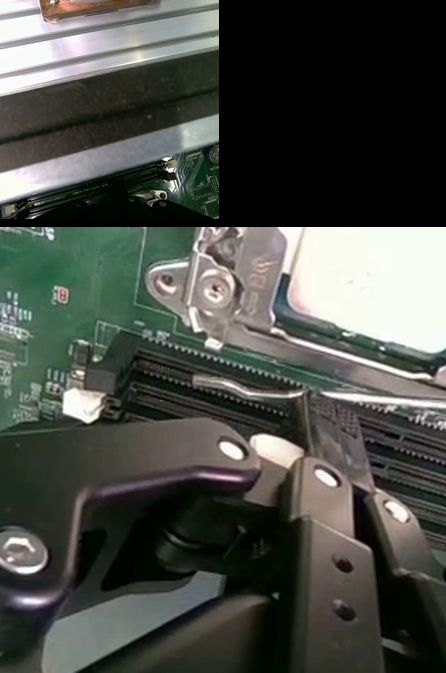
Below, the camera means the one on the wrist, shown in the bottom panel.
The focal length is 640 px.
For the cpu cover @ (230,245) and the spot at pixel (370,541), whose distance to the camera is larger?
The cpu cover @ (230,245)
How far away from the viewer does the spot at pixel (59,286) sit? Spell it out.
Sixteen centimetres
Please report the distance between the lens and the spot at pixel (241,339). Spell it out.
Sixteen centimetres
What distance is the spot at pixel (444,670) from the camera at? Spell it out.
Eight centimetres
